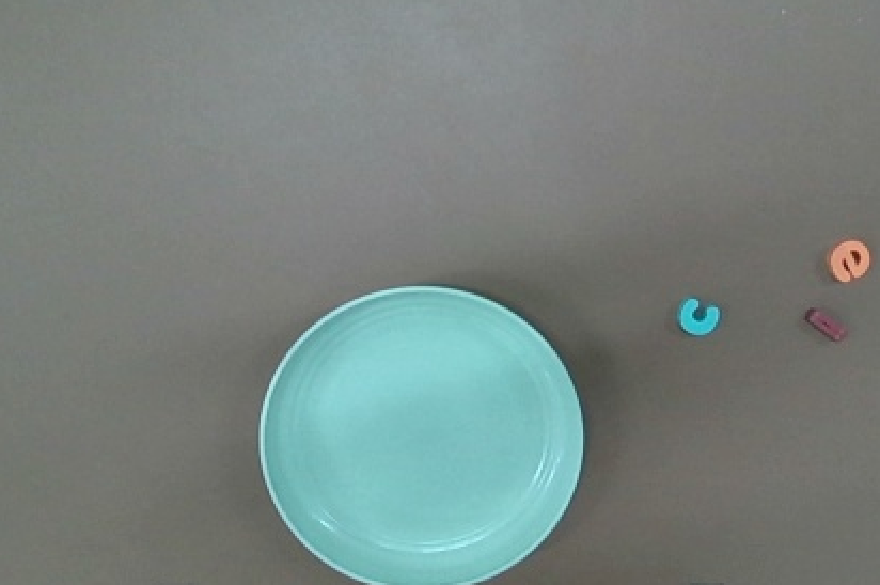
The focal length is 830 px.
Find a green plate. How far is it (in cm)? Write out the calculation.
Position in the image: (421, 436)
Endpoints: (261, 438), (582, 438)
Span in the image = 582 - 261 = 321 px
Real span: about 19.6 cm
Distance = focal length * real span / span in the image = 830 * 19.6 / 321 = 50.7 cm
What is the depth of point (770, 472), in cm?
54.6
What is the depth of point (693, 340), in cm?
52.8
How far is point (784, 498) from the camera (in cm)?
55.0
